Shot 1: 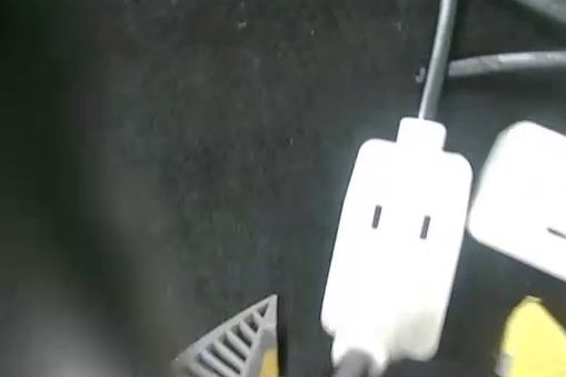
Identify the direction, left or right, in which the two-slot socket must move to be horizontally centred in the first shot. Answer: left
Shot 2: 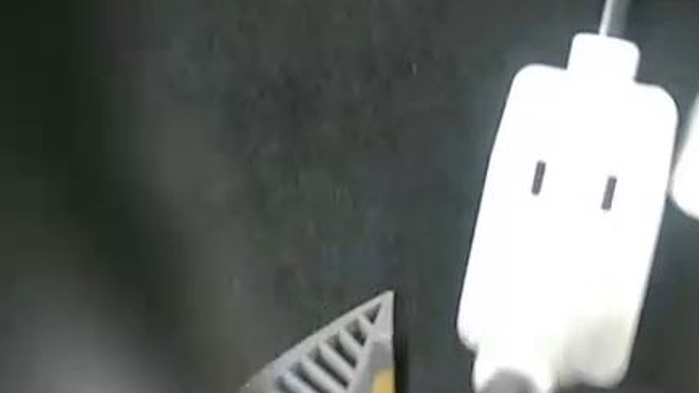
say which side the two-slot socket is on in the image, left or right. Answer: right
